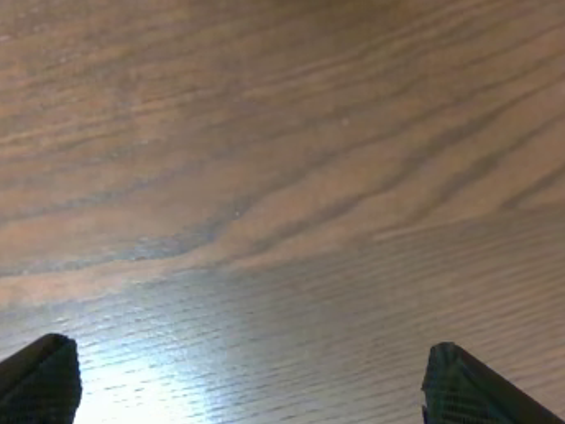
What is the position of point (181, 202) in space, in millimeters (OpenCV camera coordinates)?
(-50, -5, 261)

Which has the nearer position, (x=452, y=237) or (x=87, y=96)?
(x=87, y=96)

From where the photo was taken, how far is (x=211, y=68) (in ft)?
0.84

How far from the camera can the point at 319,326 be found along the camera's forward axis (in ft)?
0.90

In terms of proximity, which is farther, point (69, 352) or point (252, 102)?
point (252, 102)

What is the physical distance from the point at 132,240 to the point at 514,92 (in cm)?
20.5

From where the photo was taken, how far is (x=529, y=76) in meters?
0.27

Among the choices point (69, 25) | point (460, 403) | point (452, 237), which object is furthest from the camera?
point (452, 237)

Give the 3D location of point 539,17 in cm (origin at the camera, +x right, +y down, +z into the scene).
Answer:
(12.8, -9.8, 27.0)

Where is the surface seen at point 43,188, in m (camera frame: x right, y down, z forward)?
(-0.118, -0.012, 0.254)

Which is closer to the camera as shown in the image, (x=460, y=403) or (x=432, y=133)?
(x=460, y=403)

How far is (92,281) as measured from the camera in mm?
261

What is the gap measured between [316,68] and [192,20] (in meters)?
0.07

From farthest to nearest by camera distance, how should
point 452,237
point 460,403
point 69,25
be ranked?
point 452,237, point 69,25, point 460,403

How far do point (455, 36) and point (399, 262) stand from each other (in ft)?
0.38

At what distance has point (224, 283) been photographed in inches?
10.53

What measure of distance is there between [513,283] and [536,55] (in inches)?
4.57

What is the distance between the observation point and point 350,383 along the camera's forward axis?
27.9 cm

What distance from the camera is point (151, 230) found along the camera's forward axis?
0.26 metres

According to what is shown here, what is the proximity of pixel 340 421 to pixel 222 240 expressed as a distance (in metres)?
0.11

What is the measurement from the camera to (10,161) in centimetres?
25.1

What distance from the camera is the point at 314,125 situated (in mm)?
264

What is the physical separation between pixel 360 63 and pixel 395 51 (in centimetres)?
1.8
